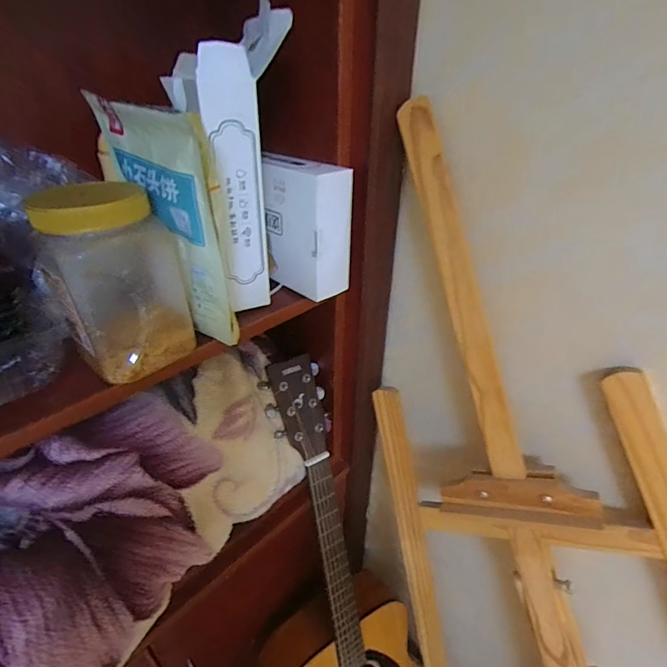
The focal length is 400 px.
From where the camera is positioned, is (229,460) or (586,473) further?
(229,460)

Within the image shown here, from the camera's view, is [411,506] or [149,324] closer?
[149,324]

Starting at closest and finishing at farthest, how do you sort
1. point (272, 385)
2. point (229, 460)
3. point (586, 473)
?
point (586, 473) < point (229, 460) < point (272, 385)

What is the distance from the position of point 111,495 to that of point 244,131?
46.1 centimetres

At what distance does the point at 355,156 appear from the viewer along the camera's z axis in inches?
17.92

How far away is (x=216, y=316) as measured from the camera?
0.413 meters

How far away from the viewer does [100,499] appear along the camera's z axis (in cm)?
49.7

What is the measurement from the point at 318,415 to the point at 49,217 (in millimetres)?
452

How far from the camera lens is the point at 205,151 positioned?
0.318 metres

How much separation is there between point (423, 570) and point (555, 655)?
0.185 m

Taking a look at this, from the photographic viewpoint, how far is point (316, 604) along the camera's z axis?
85.0 centimetres

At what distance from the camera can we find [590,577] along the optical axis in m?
0.550

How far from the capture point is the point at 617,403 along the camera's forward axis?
40.1 cm

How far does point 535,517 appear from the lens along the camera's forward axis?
47.3cm

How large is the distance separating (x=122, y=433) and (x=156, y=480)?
0.267 feet

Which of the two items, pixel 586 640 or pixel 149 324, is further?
pixel 586 640

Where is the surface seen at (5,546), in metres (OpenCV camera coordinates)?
(-0.383, 0.248, 0.463)

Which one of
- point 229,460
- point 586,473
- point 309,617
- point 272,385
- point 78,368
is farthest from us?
point 309,617

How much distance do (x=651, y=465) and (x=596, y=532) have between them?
0.110m

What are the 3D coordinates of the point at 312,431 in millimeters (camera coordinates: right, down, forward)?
(-34, 156, 634)

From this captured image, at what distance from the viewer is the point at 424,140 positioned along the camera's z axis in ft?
1.415

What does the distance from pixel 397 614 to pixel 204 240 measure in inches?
32.62

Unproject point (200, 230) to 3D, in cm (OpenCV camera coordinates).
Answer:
(-11.8, -9.2, 35.3)
